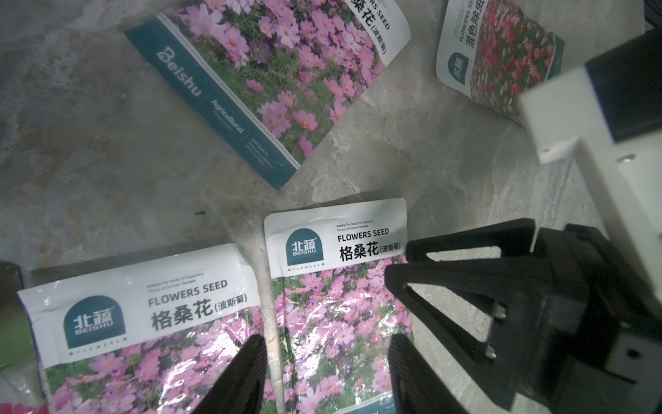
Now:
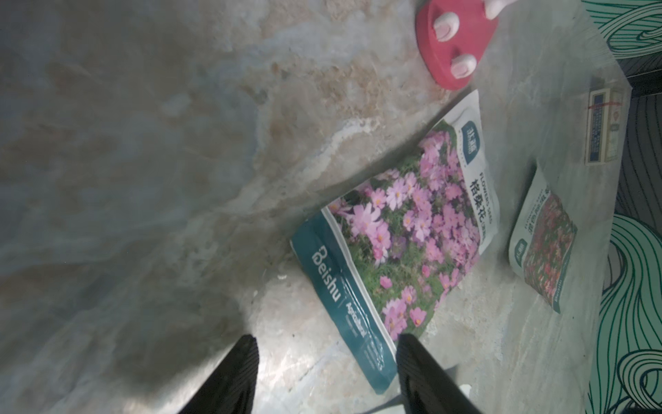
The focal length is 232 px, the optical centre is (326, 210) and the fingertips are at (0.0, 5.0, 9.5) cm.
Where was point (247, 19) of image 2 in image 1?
out of view
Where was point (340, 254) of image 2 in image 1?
[187, 53]
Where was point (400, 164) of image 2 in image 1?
out of view
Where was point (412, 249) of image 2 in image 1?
[280, 55]
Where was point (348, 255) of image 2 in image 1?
[197, 55]
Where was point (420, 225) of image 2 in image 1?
[283, 32]
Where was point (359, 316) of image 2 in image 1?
[230, 113]
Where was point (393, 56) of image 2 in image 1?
out of view
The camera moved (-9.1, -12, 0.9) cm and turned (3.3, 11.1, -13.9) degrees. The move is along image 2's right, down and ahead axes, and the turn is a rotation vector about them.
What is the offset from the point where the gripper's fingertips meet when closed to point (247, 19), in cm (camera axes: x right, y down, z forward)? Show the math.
Same point in image 1: out of view, so can't triangulate
Depth ≈ 9.4 cm
Right of the camera ≈ -3.2 cm
Down from the camera ≈ -7.3 cm
From the fingertips = (right, down, depth) - fingertips = (-3.2, -7.3, 9.4) - (0.0, 5.0, 9.5) = (-3.2, -12.3, -0.1) cm
Is that point where the fingertips would close? no
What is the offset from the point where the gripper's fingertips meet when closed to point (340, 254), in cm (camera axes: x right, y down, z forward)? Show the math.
Same point in image 1: (187, 53)
Lens distortion: small
Without the rotation = (187, 53) rotated by (-3.3, -11.1, 13.9) degrees = (173, 17)
Parallax in y = 17 - 254 = -237 px
Pixels from centre = 17 - 210 = -193 px
Depth = (focal length × move down - pixels from centre × move ahead) / parallax = (232 × (-12) - (-193) × 0.9) / (-237) = (-2784 - (-173.7)) / (-237) = -2610.3 / (-237) = 11.0 cm
Right of the camera ≈ 0.7 cm
Down from the camera ≈ 1.9 cm
From the fingertips = (right, down, depth) - fingertips = (0.7, 1.9, 11.0) - (0.0, 5.0, 9.5) = (0.7, -3.1, 1.5) cm
Is that point where the fingertips would close? no
